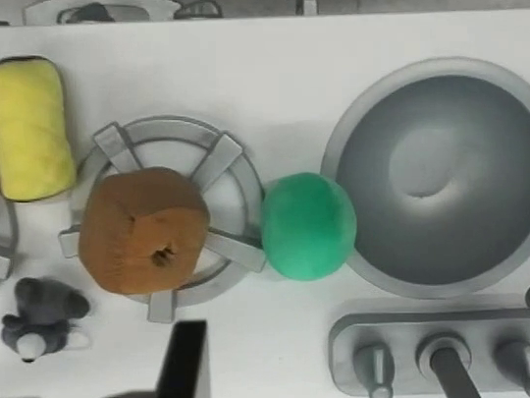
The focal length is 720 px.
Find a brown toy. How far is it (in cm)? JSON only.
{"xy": [145, 213], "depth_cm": 41.6}
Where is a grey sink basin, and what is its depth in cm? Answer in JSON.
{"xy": [447, 159], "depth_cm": 53.8}
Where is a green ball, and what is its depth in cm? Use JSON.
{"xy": [306, 208], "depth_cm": 45.2}
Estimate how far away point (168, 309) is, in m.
0.513
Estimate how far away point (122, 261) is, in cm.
42.0
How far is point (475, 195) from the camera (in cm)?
54.1
